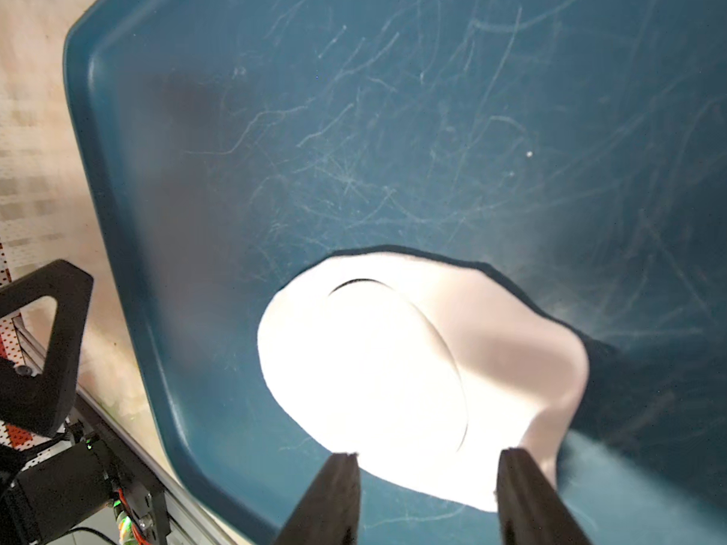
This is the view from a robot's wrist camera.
Prompt: What horizontal-and-vertical displacement aligns the gripper with the dough at (560, 372)? Tell me briefly.
Response: 3.6 centimeters to the right and 1.4 centimeters up, roughly.

Prompt: what's the side-to-side gap from the fingers to the neat round dumpling wrapper at (391, 372)
Tell me briefly.
Response: It's 1.2 centimeters to the left.

Prompt: Depth to the neat round dumpling wrapper at (391, 372), please. Tell me briefly.
Response: 13.9 centimeters or so.

Prompt: how far till the fingertips are even with the dough at (560, 372)
Tell me briefly.
Response: I'd say 1.9 centimeters.

